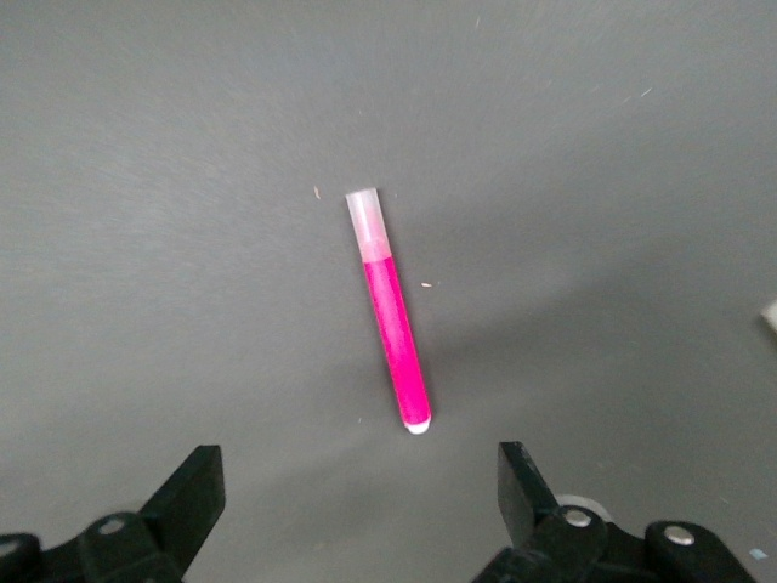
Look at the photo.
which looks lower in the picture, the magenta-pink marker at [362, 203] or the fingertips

the fingertips

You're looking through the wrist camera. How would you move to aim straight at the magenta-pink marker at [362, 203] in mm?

left 5 mm; up 103 mm

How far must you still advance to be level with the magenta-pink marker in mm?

88 mm

